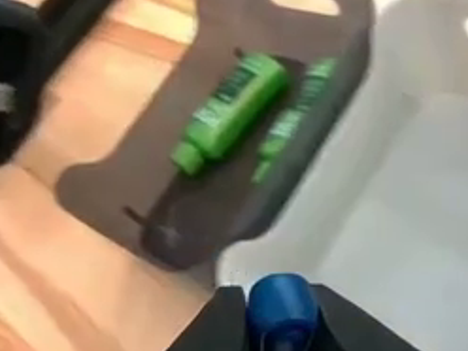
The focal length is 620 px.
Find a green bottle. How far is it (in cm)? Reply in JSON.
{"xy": [253, 85], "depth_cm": 42.0}
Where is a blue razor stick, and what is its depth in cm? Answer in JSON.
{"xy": [282, 304], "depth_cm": 9.2}
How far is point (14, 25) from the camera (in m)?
0.20
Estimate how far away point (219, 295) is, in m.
0.11
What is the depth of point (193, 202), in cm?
42.9
